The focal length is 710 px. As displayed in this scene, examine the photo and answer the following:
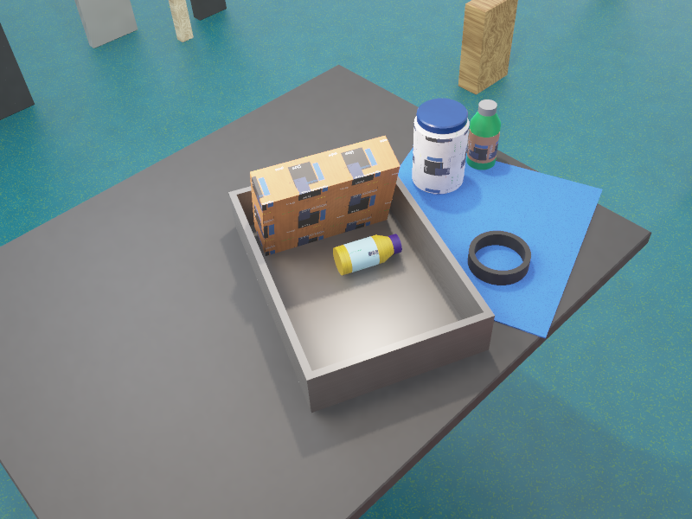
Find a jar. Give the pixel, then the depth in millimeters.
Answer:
(439, 145), 1116 millimeters

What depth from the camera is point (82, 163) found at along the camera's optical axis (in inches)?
92.73

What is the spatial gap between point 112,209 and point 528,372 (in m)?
1.05

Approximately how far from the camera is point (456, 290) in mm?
998

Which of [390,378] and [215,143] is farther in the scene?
[215,143]

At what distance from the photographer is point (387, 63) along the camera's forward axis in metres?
2.71

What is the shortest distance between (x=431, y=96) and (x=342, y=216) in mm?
1572

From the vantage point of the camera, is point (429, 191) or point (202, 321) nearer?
point (202, 321)

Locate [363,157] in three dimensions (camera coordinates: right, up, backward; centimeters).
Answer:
(2.6, 14.7, -102.3)

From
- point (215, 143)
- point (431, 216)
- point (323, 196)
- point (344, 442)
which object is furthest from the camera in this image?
point (215, 143)

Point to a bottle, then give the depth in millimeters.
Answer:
[365,253], 1055 millimeters

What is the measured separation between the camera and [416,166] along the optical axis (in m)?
1.18

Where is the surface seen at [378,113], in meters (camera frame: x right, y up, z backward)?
(0.063, 0.282, -1.369)

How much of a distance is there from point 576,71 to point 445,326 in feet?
6.60

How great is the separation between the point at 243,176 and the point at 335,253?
0.28 metres

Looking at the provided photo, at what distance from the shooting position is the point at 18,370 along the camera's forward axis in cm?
98.3

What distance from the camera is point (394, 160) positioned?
1.02 metres

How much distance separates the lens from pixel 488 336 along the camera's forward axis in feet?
3.12

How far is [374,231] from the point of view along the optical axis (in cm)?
114.1
